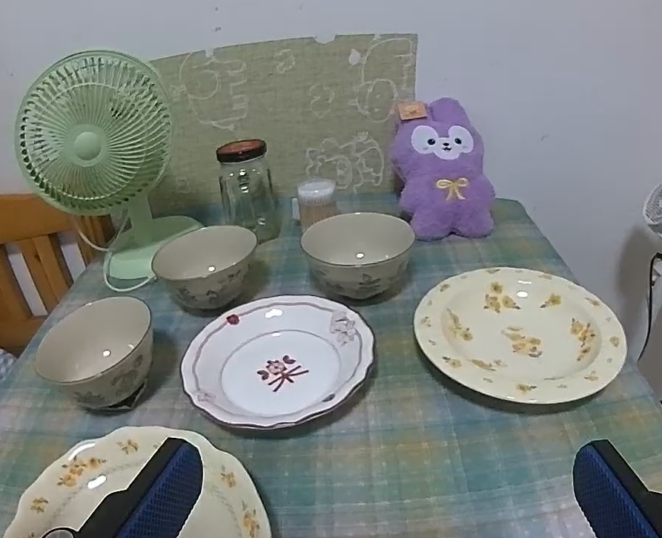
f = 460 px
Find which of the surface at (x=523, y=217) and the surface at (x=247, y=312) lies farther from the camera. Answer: the surface at (x=523, y=217)
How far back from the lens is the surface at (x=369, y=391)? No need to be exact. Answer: 0.39 m
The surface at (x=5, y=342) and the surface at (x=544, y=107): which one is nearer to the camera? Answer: the surface at (x=544, y=107)
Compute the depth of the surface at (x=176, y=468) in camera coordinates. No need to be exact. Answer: 0.09 m
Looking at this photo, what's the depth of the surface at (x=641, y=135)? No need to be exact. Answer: 0.67 m
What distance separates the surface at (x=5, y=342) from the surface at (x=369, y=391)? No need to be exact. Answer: 0.98 m
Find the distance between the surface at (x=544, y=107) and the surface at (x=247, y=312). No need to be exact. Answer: 0.57 m
